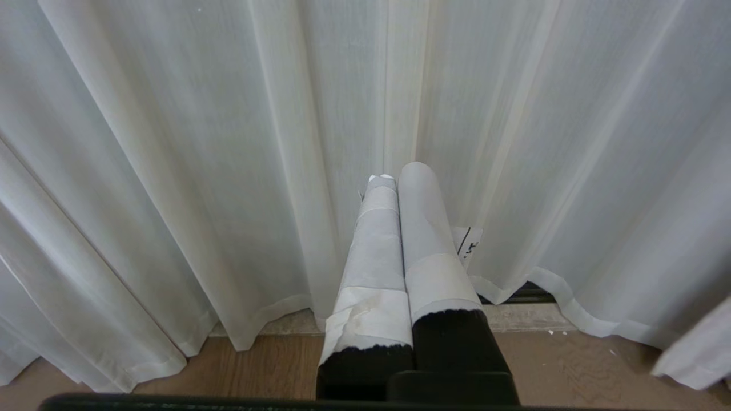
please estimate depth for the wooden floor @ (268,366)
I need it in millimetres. 891 millimetres
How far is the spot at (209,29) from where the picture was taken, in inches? 17.4 inches
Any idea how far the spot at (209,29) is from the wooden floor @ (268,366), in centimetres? 75.3 centimetres
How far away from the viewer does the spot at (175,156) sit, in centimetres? 56.7 centimetres
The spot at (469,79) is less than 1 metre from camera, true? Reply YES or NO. YES
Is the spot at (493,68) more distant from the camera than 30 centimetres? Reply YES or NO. YES
